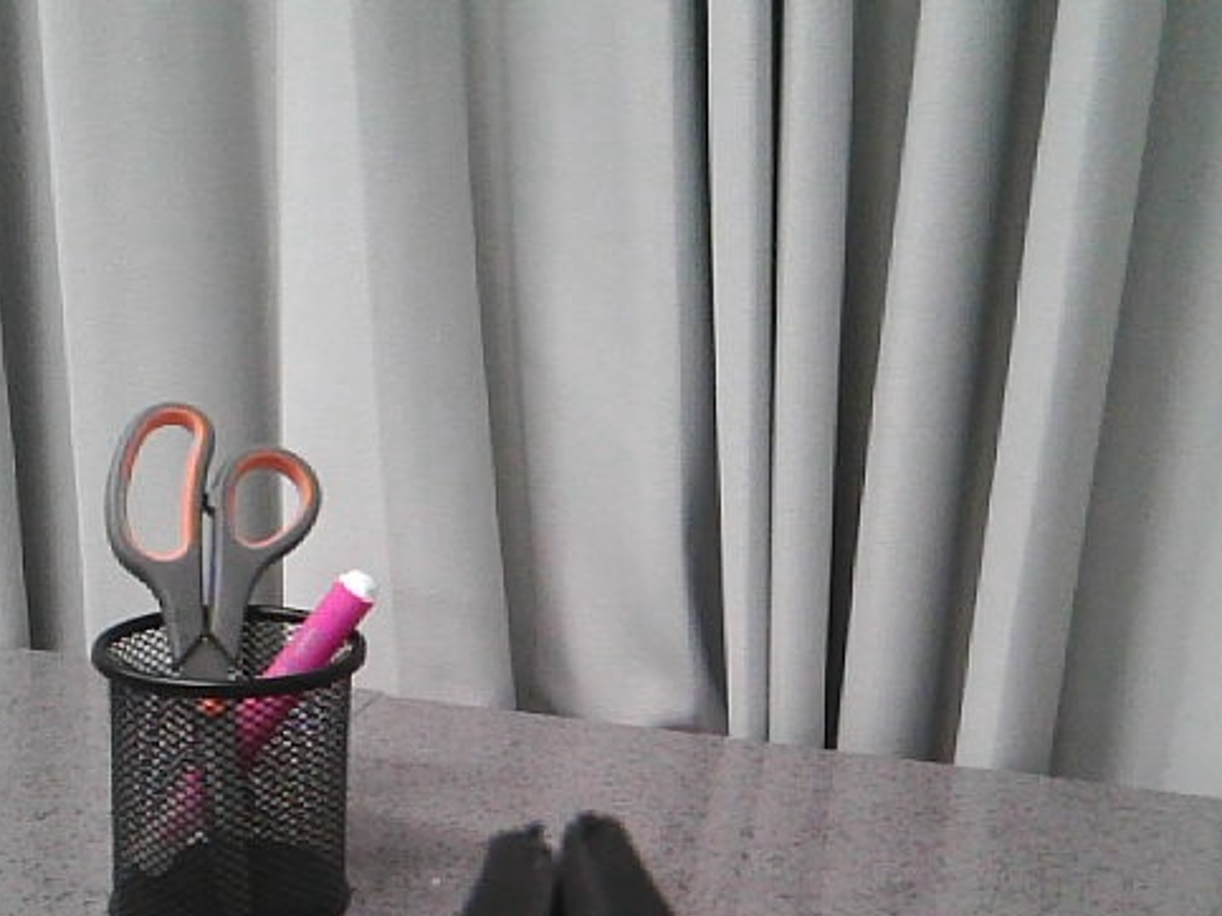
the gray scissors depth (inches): 17.9
